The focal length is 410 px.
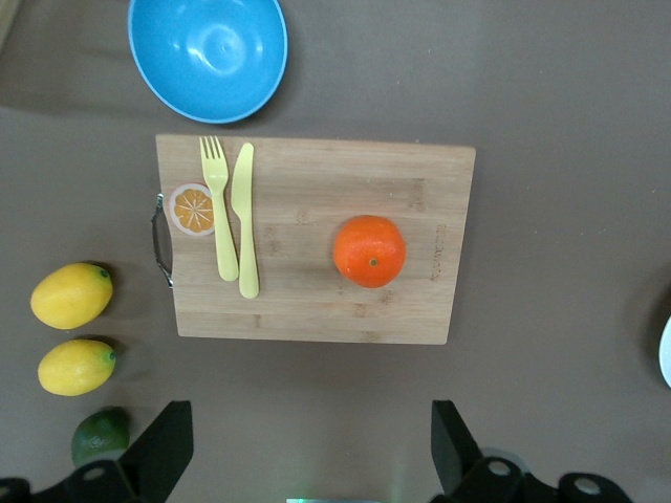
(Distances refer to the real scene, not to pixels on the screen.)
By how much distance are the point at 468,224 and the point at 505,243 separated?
0.05 metres

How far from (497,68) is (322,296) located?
0.30 metres

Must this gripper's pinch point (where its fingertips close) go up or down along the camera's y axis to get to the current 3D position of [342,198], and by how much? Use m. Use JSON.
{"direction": "up", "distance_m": 0.124}

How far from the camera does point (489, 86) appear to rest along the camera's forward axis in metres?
0.41

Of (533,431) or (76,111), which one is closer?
(76,111)

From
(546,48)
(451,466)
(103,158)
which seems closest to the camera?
(451,466)

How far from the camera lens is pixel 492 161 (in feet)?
1.43

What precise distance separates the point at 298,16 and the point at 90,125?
0.783 ft

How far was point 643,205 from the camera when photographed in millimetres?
456

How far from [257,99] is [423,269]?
9.93 inches

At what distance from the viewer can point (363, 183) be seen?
0.43 m

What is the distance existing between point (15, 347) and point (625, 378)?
79.0 cm

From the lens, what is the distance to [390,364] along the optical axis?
522 mm

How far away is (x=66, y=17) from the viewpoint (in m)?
0.38

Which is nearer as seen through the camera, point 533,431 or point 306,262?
point 306,262

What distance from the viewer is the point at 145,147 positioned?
1.391 feet

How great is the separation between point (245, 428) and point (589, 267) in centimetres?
48.6

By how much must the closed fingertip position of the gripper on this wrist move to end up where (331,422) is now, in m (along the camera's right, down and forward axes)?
(0.001, 0.165, 0.389)

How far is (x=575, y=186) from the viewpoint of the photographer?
0.45 meters

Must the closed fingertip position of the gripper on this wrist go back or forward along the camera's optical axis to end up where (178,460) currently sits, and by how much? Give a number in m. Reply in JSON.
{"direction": "back", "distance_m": 0.026}

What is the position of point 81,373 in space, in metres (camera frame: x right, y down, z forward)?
(-0.293, 0.134, 0.458)

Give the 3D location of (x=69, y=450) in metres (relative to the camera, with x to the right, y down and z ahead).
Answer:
(-0.376, 0.271, 0.562)

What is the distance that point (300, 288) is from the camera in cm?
47.2

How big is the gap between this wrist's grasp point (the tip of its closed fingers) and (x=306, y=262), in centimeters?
30.3

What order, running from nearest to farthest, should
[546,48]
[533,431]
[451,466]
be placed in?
[451,466] → [546,48] → [533,431]

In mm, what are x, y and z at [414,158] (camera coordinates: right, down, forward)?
(78, -101, 421)
